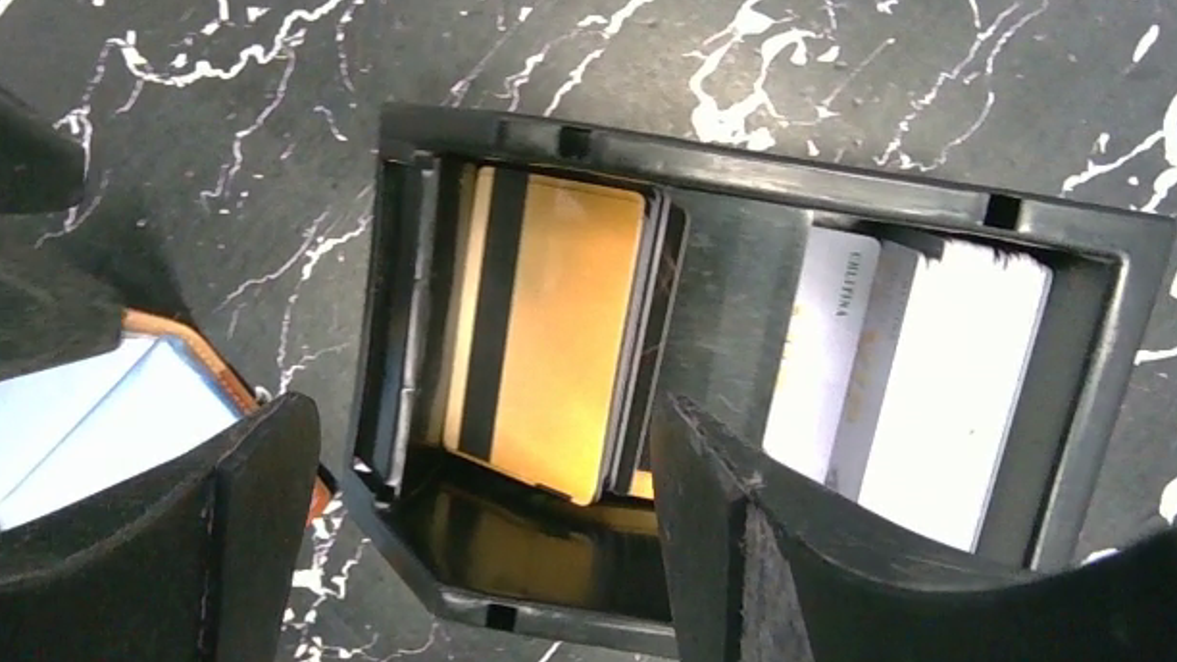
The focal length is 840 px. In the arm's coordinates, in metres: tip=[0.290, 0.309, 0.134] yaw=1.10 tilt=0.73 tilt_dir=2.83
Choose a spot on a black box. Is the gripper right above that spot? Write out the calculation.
Black box: at (518, 562)
Where the gripper would land: (535, 325)
Offset right in the picture ≈ 0.000 m
Offset up in the picture ≈ -0.056 m
Picture right, in the arm's axes = (cos(yaw), sin(yaw)) = (cos(1.10), sin(1.10)) = (0.454, 0.891)
Picture up, in the arm's axes = (-sin(yaw), cos(yaw)) = (-0.891, 0.454)
Move = offset right × picture right + offset up × picture up = 0.000 × (0.454, 0.891) + (-0.056) × (-0.891, 0.454) = (0.050, -0.025) m
Goal = tip + move = (0.290, 0.309) + (0.050, -0.025) = (0.340, 0.284) m
Distance to move = √(0.050² + (-0.025)²) = 0.056 m
Lined up (within 0.02 m)? 0.056 ≥ 0.02, so no
